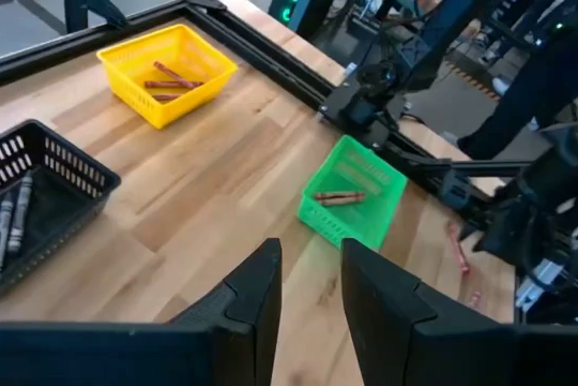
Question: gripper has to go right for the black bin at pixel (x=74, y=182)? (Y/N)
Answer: N

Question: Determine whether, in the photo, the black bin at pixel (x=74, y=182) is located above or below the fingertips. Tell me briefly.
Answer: The black bin at pixel (x=74, y=182) appears above the fingertips in the photo.

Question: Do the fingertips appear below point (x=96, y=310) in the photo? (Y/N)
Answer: N.

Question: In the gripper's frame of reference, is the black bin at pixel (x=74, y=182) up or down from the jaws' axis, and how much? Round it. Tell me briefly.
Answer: Go 2 inches down.

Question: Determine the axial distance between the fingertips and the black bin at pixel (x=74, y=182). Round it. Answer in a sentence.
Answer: The axial distance from the jaws to the black bin at pixel (x=74, y=182) is 10 inches.

